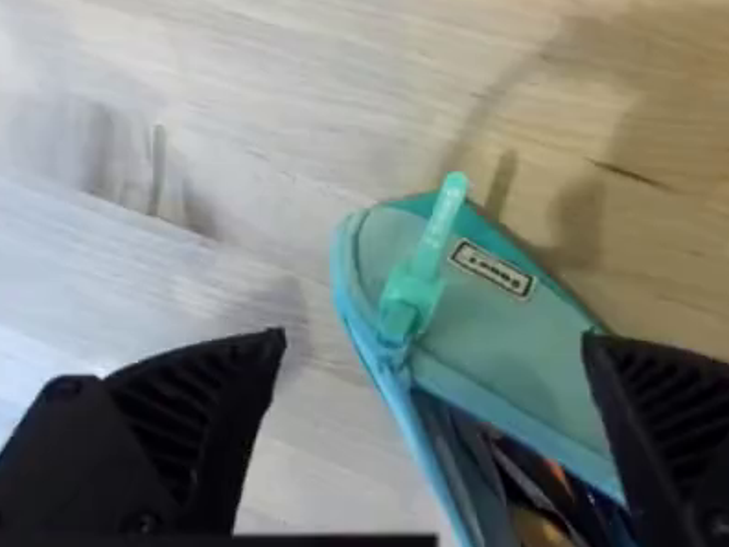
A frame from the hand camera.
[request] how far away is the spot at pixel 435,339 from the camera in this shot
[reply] About 21.9 centimetres
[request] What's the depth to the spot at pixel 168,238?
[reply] About 34.9 centimetres
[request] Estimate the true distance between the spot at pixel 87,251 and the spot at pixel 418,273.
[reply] About 21.7 centimetres
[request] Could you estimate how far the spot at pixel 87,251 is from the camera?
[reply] About 36.7 centimetres
